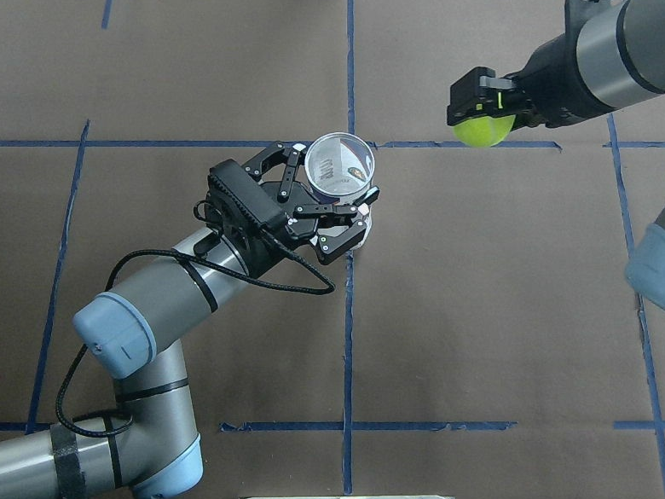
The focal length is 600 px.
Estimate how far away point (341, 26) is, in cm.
97.4
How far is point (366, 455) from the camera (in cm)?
74.3
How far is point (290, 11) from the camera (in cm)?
98.4
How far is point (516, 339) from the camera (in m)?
0.794
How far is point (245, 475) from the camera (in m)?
0.735
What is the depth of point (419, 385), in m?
0.775
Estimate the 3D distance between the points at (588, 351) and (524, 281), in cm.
12.2
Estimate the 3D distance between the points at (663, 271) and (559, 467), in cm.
42.2
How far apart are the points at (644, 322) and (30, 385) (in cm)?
81.2
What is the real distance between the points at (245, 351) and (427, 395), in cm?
24.5
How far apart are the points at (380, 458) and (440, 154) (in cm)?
43.0
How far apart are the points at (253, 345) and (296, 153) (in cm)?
28.2
